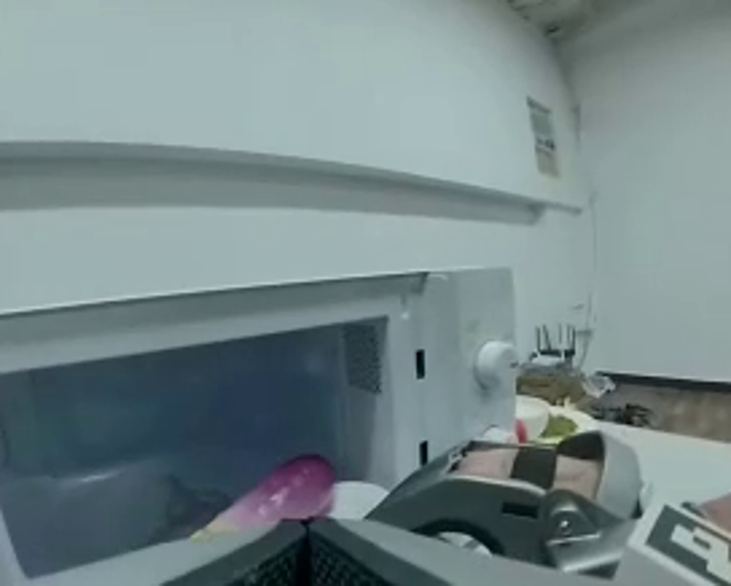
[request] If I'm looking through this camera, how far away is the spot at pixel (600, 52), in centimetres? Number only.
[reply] 296.4
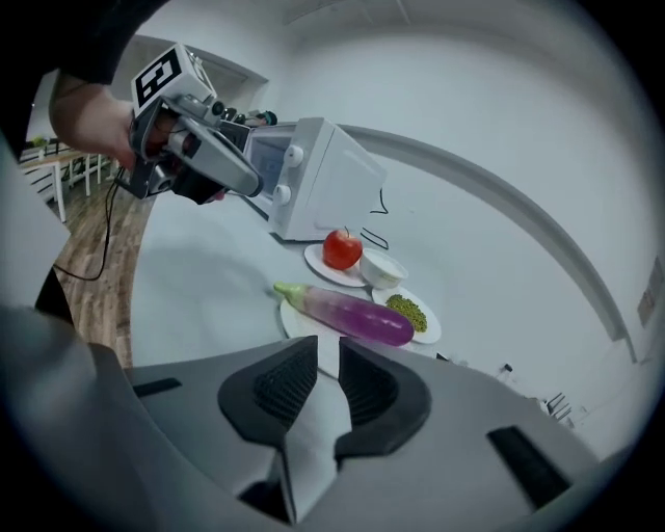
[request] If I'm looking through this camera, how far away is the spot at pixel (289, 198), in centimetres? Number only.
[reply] 28.1
